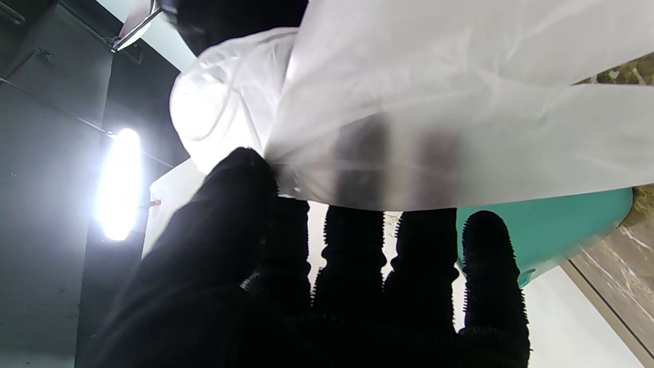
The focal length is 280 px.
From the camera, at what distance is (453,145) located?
11.2 centimetres

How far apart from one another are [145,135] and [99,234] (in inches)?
43.49

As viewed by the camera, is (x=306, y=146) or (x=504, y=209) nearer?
(x=306, y=146)

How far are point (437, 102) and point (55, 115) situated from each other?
308.1 centimetres

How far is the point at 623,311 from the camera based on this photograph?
0.350 meters

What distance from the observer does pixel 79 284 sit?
1.873m

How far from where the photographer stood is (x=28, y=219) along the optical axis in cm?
179.9

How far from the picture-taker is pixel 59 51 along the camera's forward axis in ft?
7.826

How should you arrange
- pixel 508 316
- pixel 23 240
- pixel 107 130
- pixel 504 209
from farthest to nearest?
pixel 107 130, pixel 23 240, pixel 504 209, pixel 508 316

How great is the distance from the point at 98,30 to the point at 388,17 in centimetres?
376.0

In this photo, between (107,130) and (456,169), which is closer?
(456,169)

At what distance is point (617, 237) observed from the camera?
27.3 centimetres

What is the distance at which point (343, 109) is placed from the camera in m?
0.108

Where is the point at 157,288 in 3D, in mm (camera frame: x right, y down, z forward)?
(-33, 19, 52)

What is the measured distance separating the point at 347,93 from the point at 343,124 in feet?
0.040

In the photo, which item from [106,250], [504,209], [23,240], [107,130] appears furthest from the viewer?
[107,130]

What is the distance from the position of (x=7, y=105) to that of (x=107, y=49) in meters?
1.102

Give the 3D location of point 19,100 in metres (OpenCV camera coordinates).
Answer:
(-2.319, -0.655, 2.031)

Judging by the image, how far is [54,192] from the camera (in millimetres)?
1961

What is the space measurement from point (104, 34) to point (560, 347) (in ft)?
12.752

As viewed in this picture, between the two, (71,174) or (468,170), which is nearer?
(468,170)

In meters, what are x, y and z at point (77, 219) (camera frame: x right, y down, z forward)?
(-1.835, 0.220, 1.994)

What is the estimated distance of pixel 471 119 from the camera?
0.111m
